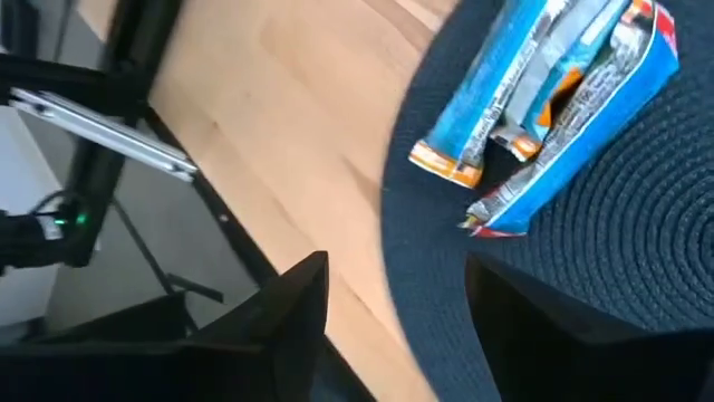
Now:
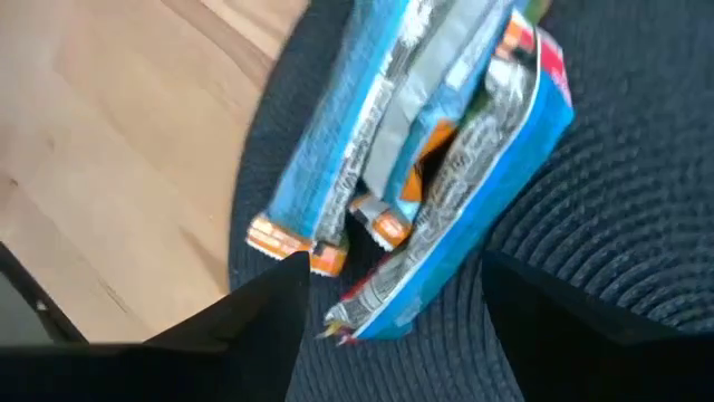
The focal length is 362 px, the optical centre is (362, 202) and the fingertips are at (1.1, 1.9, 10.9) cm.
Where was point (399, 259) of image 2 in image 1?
[529, 168]
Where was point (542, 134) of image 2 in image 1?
[651, 77]
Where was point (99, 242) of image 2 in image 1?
[276, 169]
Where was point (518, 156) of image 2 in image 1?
[630, 92]
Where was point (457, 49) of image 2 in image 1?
[592, 16]
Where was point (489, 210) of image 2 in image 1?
[604, 131]
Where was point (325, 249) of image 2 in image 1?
[466, 167]
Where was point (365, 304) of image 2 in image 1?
[501, 198]
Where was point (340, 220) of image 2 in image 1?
[482, 145]
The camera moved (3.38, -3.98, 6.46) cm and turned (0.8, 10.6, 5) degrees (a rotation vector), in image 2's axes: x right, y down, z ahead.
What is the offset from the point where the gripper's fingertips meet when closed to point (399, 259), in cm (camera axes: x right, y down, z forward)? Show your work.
Match in image 1: (529, 168)
Lens distortion: small
Without the rotation = (529, 168) rotated by (-0.8, -10.6, -5) degrees = (450, 164)
Shift in y = 164 − 259 = -95 px
Pixels from centre = 164 − 202 = -38 px
Depth = (focal length × move down − pixels from centre × move ahead) / shift = (362 × (-3.98) − (-38) × 6.46) / (-95) = (-1440.76 − (-245.48)) / (-95) = -1195.28 / (-95) = 12.6 cm
Right of the camera = (x − centre x) × depth / focal length = (399 − 362) × 12.6 / 362 = 1.3 cm
Down from the camera = (y − centre y) × depth / focal length = (259 − 202) × 12.6 / 362 = 2.0 cm
From the fingertips = (right, down, depth) − fingertips = (1.3, 2.0, 12.6) − (1.1, 1.9, 10.9) = (0.2, 0.1, 1.7) cm
Is that point where the fingertips would close? no
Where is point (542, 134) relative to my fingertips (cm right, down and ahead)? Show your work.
Match in image 1: (651, 77)
Lens distortion: small
Without the rotation = (651, 77) rotated by (-0.8, -10.6, -5) degrees = (544, 77)
Shift in y = 77 − 134 = -57 px
Pixels from centre = 77 − 202 = -125 px
Depth = (focal length × move down − pixels from centre × move ahead) / shift = (362 × (-3.98) − (-125) × 6.46) / (-57) = (-1440.76 − (-807.5)) / (-57) = -633.26 / (-57) = 11.1 cm
Right of the camera = (x − centre x) × depth / focal length = (542 − 362) × 11.1 / 362 = 5.5 cm
Down from the camera = (y − centre y) × depth / focal length = (134 − 202) × 11.1 / 362 = -2.1 cm
From the fingertips = (right, down, depth) − fingertips = (5.5, -2.1, 11.1) − (1.1, 1.9, 10.9) = (4.4, -4.0, 0.2) cm
Is that point where the fingertips would close? no
